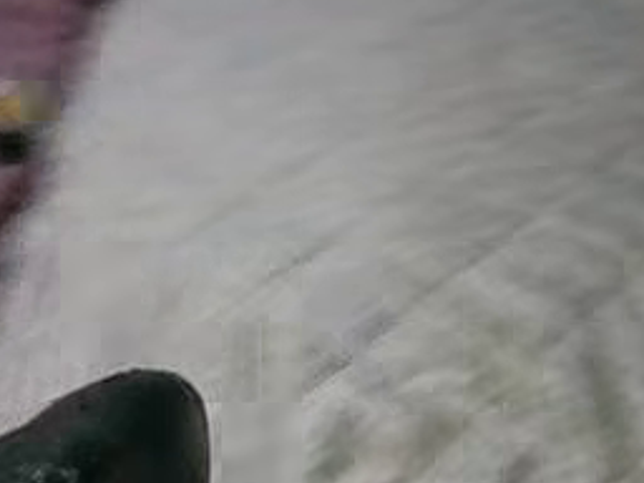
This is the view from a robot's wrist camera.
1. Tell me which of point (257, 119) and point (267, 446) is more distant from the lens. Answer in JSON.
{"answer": "point (257, 119)"}
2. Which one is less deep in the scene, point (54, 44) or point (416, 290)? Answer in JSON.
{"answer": "point (416, 290)"}
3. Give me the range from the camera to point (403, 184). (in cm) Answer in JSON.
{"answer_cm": 76.9}
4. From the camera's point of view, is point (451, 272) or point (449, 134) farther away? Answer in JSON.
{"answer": "point (449, 134)"}
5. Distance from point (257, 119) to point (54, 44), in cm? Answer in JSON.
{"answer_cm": 23.8}
